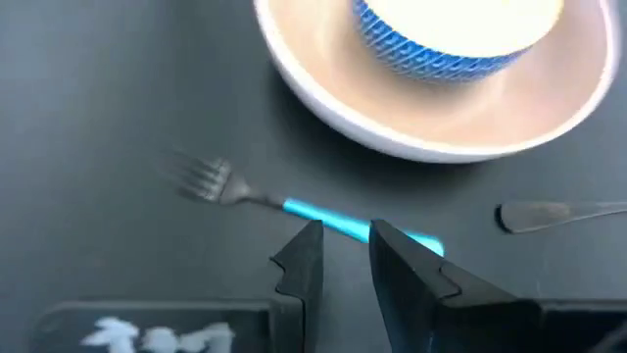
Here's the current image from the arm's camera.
Where should a highlight box go to cover the silver metal spoon at (525, 216), right or left? Answer: Right.
To crop away whatever lies beyond the blue handle at (354, 226), on the side opposite the silver metal spoon at (525, 216), which edge of the image would you trim, left or right? Answer: Left.
Suppose a robot labels objects in order along a horizontal pass, and the fork at (208, 180) gets an earlier label than the blue handle at (354, 226). Did it start at the right or left? Answer: Left.
